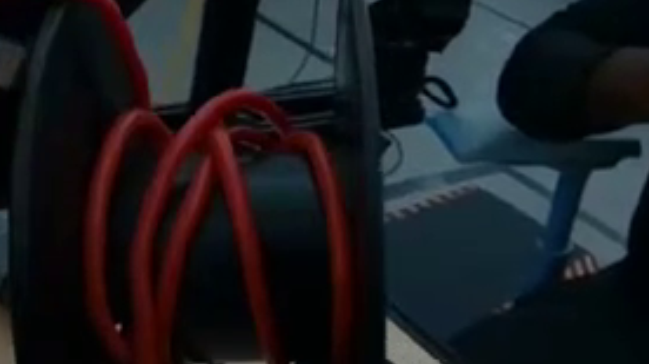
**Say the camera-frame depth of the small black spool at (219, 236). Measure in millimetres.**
That's 108 millimetres.

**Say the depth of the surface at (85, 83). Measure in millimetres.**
That's 115 millimetres.

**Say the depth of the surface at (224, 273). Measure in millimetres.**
That's 107 millimetres.

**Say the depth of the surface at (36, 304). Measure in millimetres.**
That's 95 millimetres.

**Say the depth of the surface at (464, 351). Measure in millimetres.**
That's 523 millimetres.

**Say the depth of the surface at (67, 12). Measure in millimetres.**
That's 113 millimetres.

